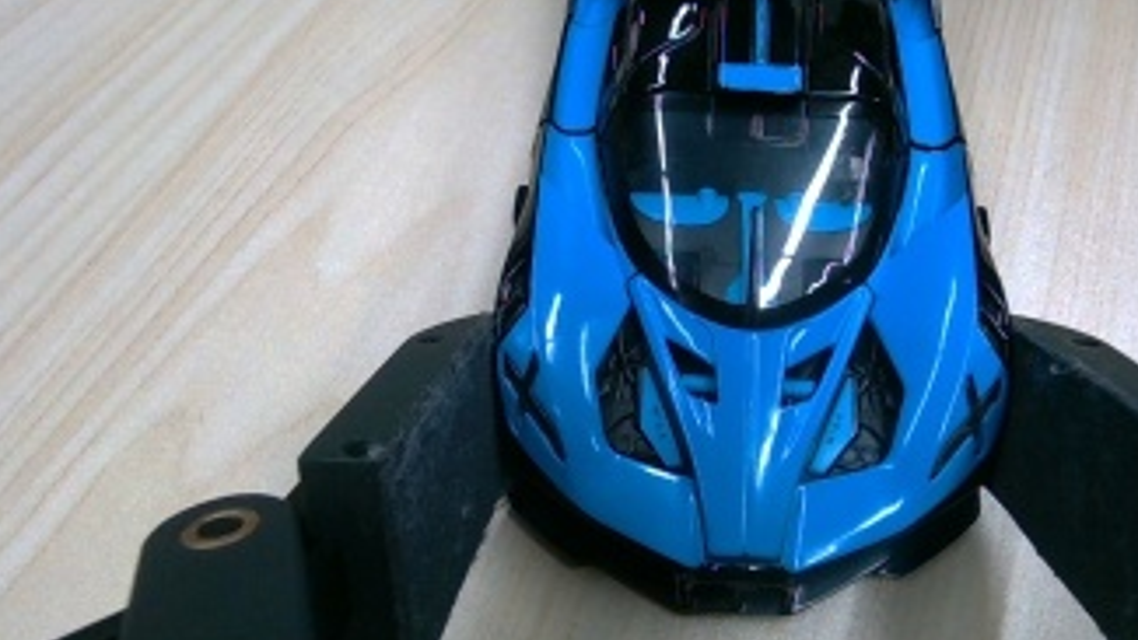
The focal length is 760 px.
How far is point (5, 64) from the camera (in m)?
0.153
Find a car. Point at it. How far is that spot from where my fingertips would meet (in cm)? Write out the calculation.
Where the fingertips would meet: at (744, 365), depth ~ 11.4 cm
Car: at (754, 313), depth ~ 8.7 cm
Ahead = object depth - fingertip depth = 8.7 - 11.4 = -2.7 cm
Right of the fingertips ~ -0.1 cm
Down from the fingertips ~ -0.8 cm
Distance = sqrt(ahead**2 + right**2 + down**2) = sqrt((-2.7)**2 + (-0.1)**2 + (-0.8)**2) = 2.8 cm
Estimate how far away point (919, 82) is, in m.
0.101
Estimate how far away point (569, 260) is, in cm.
9.0
